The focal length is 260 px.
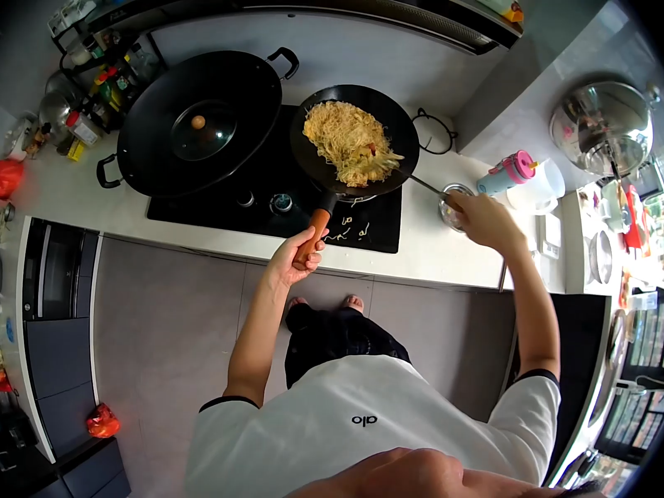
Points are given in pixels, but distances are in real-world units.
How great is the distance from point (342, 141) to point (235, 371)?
1.856 feet

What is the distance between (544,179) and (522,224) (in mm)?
304

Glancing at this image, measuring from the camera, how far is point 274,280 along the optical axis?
43.5 cm

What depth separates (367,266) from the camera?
0.665 metres

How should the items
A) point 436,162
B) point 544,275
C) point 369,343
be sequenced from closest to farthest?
1. point 369,343
2. point 436,162
3. point 544,275

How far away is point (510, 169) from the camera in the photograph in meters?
0.576

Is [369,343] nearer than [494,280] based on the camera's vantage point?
Yes

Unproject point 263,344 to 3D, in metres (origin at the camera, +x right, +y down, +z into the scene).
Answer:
(-0.118, 0.167, 0.410)

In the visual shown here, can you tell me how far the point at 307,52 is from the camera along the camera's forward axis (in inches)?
24.72

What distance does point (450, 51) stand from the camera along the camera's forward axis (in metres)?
0.654

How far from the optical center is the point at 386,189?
2.029 ft

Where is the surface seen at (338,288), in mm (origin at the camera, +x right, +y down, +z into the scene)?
(36, 218, 1417)

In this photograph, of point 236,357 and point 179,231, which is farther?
point 179,231

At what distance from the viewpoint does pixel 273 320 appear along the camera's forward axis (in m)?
0.432

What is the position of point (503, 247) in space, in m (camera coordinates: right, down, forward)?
(0.236, -0.002, 0.293)

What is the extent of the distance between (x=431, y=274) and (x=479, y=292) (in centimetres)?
99.5

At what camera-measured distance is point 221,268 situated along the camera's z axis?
1.112 meters

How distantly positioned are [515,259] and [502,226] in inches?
1.96

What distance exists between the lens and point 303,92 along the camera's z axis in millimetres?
680

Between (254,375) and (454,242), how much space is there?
64.8 cm

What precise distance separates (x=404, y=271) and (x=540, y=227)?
0.653m

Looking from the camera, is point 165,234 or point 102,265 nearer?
point 165,234

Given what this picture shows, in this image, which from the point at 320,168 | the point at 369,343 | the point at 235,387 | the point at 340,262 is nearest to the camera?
the point at 235,387
